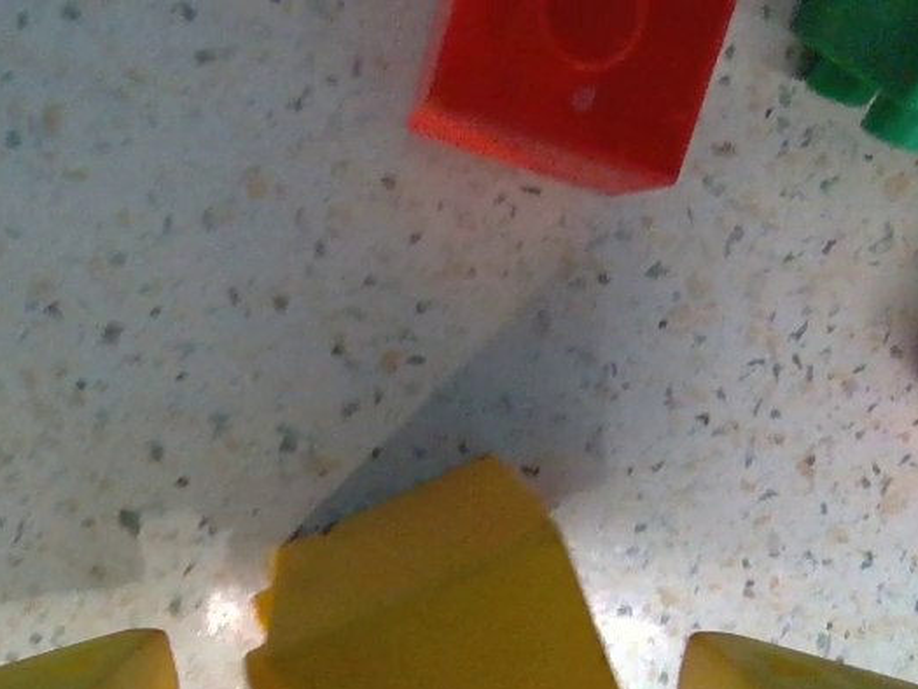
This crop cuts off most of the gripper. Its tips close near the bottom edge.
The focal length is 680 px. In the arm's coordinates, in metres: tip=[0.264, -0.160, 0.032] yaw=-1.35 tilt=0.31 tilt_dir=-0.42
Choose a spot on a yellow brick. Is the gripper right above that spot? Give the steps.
Yellow brick: at (432, 639)
Spot straight below the gripper: (423, 668)
Offset right in the image: about 0.000 m
Offset up in the image: about 0.008 m
Image right, in the arm's axes = (cos(yaw), sin(yaw)) = (cos(-1.35), sin(-1.35)) = (0.219, -0.976)
Image up, in the arm's axes = (-sin(yaw), cos(yaw)) = (0.976, 0.219)
Move = offset right * image right + offset up * image up = 0.000 * (0.219, -0.976) + 0.008 * (0.976, 0.219) = (0.008, 0.002) m
New position = tip + move = (0.264, -0.160) + (0.008, 0.002) = (0.272, -0.158) m
Distance to move = sqrt(0.008^2 + 0.002^2) = 0.008 m
Lined up (within 0.02 m)? 0.008 < 0.02, so yes
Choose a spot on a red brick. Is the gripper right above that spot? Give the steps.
Red brick: at (572, 79)
Spot straight below the gripper: (423, 668)
Offset right in the image: about 0.017 m
Offset up in the image: about 0.075 m
Image right, in the arm's axes = (cos(yaw), sin(yaw)) = (cos(-1.35), sin(-1.35)) = (0.219, -0.976)
Image up, in the arm's axes = (-sin(yaw), cos(yaw)) = (0.976, 0.219)
Move = offset right * image right + offset up * image up = 0.017 * (0.219, -0.976) + 0.075 * (0.976, 0.219) = (0.077, 0.000) m
New position = tip + move = (0.264, -0.160) + (0.077, 0.000) = (0.341, -0.160) m
Distance to move = sqrt(0.077^2 + 0.000^2) = 0.077 m
Lined up (within 0.02 m)? 0.077 >= 0.02, so no
